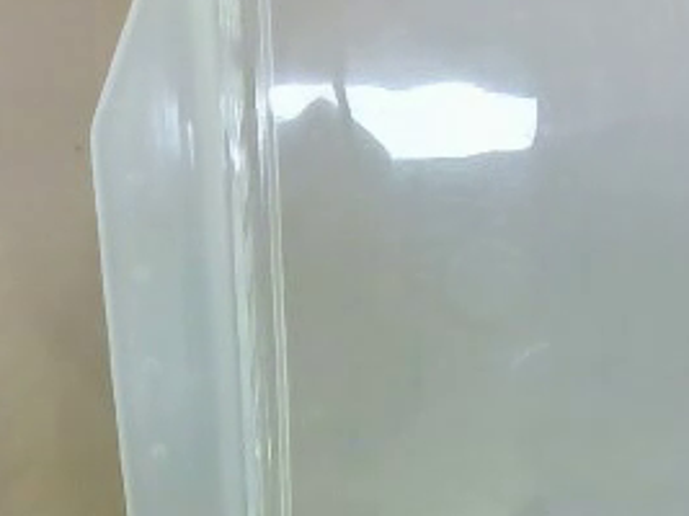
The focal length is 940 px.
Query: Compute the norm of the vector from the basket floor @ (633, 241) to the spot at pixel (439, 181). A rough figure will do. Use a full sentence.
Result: Going straight from the basket floor @ (633, 241) to the spot at pixel (439, 181) covers 5 cm.
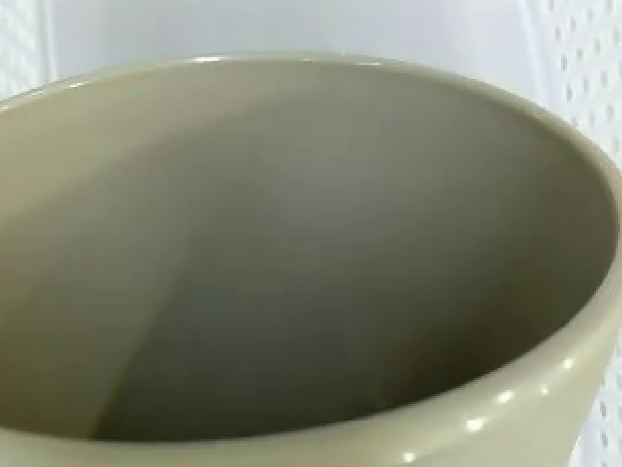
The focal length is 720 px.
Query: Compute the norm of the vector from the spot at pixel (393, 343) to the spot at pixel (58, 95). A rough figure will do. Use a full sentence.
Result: Going straight from the spot at pixel (393, 343) to the spot at pixel (58, 95) covers 7 cm.
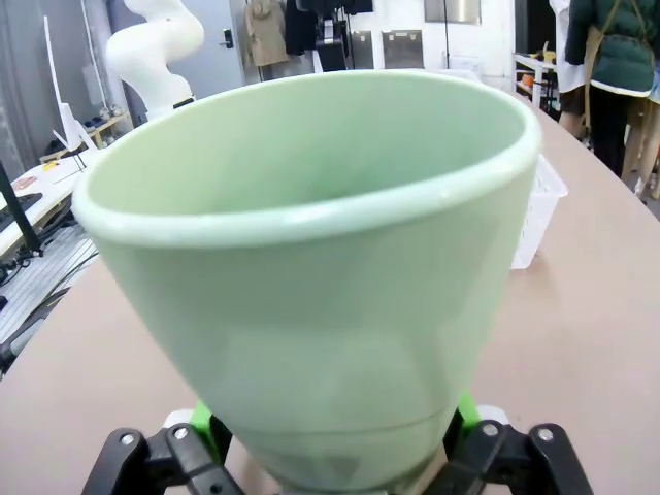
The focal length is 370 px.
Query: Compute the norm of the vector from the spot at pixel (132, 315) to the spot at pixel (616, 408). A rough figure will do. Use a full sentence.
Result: Going straight from the spot at pixel (132, 315) to the spot at pixel (616, 408) covers 34 cm.
